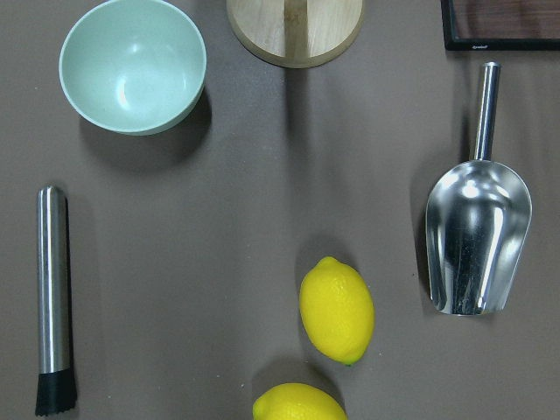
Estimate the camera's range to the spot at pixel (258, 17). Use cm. About 43.1 cm from the camera.
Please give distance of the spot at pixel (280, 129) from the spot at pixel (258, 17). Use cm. It comes to 12.3 cm.
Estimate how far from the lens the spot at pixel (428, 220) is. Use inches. The spot at pixel (428, 220) sits about 15.1 in away.
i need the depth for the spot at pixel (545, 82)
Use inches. That's 17.1 in.
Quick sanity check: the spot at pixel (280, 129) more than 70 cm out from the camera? no
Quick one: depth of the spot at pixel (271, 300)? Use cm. Depth: 39.3 cm.
